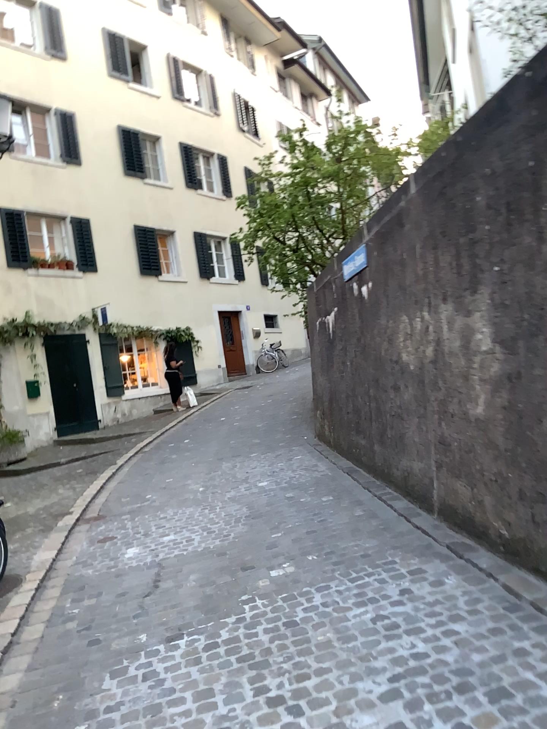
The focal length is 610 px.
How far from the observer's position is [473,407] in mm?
3627

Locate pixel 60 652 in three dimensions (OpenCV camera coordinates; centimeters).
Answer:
(-109, 152, 312)

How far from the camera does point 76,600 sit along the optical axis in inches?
149

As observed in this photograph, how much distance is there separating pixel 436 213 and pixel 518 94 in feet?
3.61

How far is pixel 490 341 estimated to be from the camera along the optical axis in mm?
3408

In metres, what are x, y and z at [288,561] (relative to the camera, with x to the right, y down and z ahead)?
(0.10, 1.32, 3.90)

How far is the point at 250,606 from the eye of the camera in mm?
3307

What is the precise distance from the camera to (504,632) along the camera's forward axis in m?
2.66

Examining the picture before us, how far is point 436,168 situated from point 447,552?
247 cm

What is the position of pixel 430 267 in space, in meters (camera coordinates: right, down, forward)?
(1.09, -0.61, 4.16)

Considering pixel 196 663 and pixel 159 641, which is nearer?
pixel 196 663

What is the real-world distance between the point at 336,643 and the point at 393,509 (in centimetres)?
193

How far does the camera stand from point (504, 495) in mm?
3320

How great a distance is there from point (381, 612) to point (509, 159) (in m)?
2.37

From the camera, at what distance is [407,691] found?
2324 mm

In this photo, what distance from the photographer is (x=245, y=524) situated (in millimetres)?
4840

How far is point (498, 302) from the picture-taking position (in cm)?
331

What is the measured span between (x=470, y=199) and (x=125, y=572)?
10.8 feet

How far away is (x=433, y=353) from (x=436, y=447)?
0.65 meters
